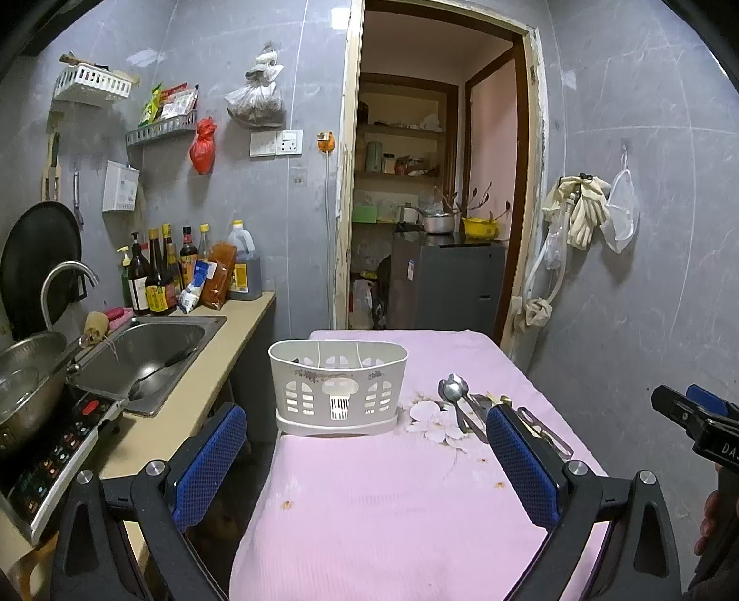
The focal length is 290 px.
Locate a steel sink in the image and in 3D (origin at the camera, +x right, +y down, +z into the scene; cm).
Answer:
[142,353], at (-67.9, 14.3, 67.5)

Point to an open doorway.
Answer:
(433,205)

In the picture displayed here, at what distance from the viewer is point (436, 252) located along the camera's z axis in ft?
4.47

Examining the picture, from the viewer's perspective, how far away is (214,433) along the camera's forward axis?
0.08m

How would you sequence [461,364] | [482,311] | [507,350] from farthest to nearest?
[482,311] > [507,350] > [461,364]

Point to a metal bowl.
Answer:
(19, 381)

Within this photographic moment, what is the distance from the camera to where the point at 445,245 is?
137.8 cm

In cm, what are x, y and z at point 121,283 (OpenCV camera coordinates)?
(-83.2, -7.8, 72.0)

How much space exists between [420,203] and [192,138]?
181.0cm

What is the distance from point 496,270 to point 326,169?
3.383 ft

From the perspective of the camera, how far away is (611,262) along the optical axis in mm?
700

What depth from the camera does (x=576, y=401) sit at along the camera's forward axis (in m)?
0.82

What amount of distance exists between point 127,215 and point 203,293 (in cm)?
42.7

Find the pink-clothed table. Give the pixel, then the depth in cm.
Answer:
(371,495), 29.9 cm

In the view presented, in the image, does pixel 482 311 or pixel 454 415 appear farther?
pixel 482 311

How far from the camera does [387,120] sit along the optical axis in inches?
78.82

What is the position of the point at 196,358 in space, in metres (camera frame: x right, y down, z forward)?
(-0.373, 0.119, 0.543)

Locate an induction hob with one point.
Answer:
(52, 448)

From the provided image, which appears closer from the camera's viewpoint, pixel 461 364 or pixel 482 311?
pixel 461 364

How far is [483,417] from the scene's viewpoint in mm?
438

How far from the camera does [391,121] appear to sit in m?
2.01

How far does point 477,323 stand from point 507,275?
1.480 feet

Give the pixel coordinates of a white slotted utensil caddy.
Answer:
[338,388]
